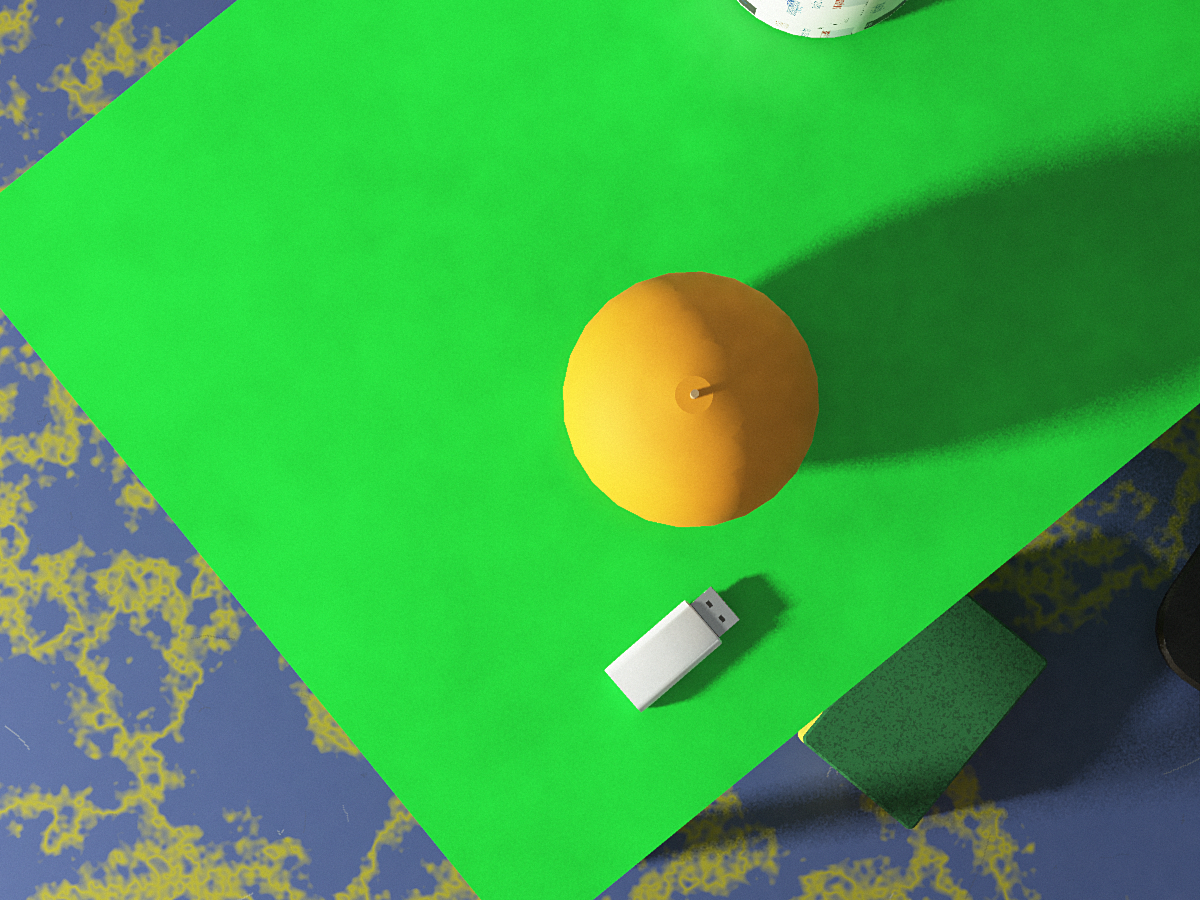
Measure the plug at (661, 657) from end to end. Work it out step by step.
Real span ≈ 4.3 cm
Endpoints: (623, 690), (725, 602)
Apparent span = √((725 - 623)² + (690 - 602)²) = 135 px
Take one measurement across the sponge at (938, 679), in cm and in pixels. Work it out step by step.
Real span ≈ 8.8 cm
Endpoints: (853, 784), (992, 615)
Apparent span = √((992 - 853)² + (784 - 615)²) = 219 px
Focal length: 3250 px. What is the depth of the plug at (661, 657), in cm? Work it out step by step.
Depth = focal length · real span / apparent span = 3250 · 4.3 / 135 = 103.5 cm
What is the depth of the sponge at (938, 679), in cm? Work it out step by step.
Depth = focal length · real span / apparent span = 3250 · 8.8 / 219 = 130.6 cm
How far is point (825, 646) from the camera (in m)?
1.05
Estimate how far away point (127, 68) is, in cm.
135.3
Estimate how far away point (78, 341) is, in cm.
104.9
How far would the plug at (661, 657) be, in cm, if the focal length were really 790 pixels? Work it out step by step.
Depth = focal length · real span / apparent span = 790 · 4.3 / 135 = 25.2 cm
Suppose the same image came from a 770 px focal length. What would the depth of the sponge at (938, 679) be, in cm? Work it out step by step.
Depth = focal length · real span / apparent span = 770 · 8.8 / 219 = 30.9 cm
